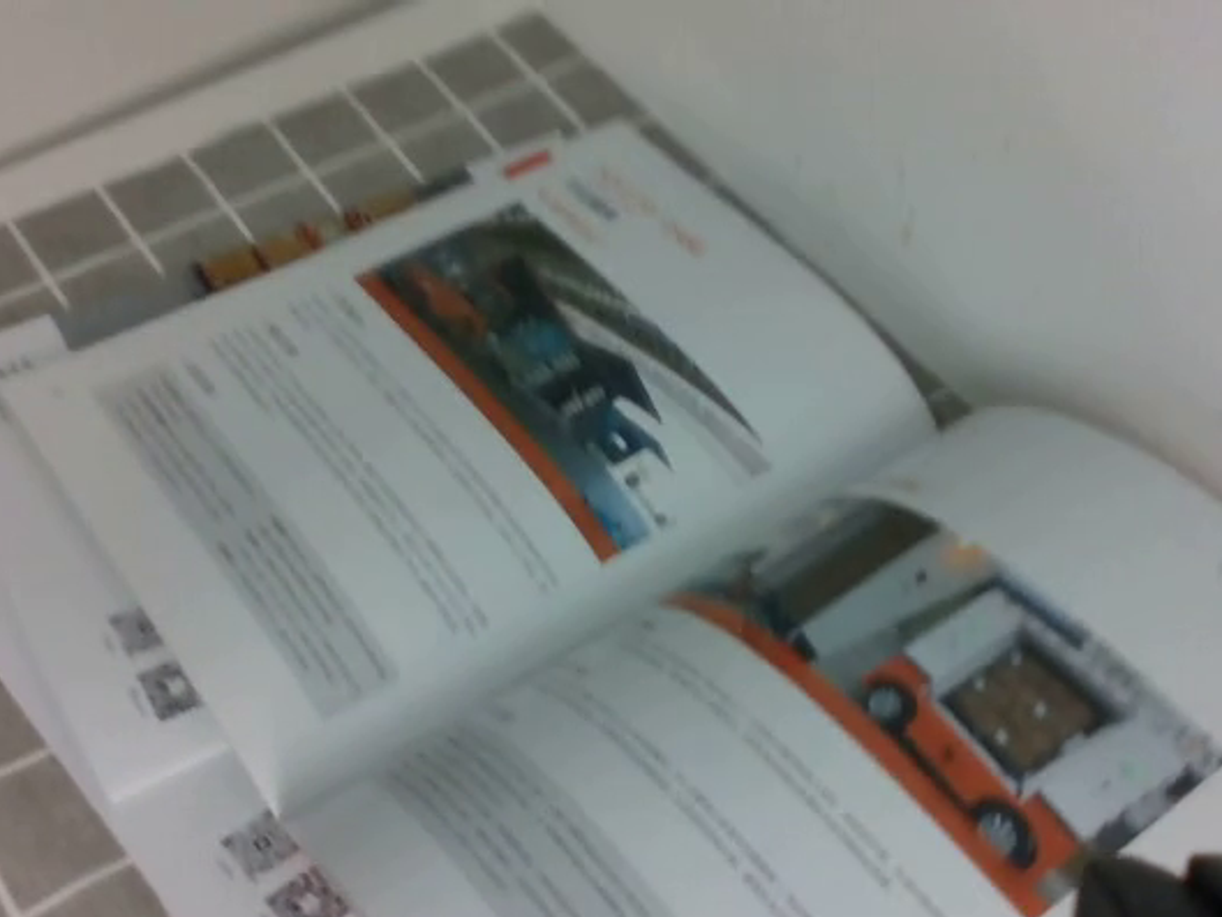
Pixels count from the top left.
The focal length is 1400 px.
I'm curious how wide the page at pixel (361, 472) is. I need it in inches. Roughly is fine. Approx. 11 in.
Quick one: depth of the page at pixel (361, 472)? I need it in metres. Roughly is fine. Approx. 0.50 m.
